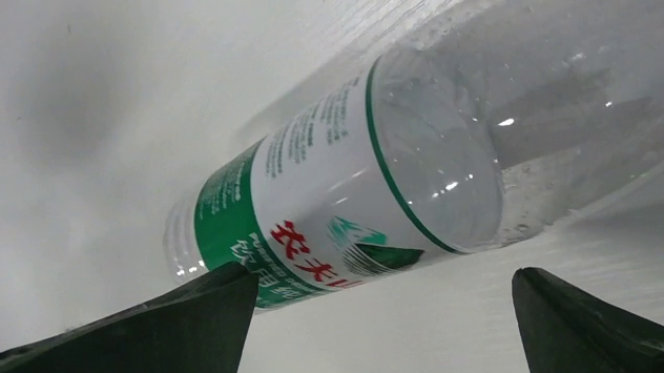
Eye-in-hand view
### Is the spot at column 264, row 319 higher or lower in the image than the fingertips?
Lower

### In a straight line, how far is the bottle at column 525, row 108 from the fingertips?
About 6.7 centimetres

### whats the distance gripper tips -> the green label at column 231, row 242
About 4.9 centimetres

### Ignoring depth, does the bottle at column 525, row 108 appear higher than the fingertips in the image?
Yes

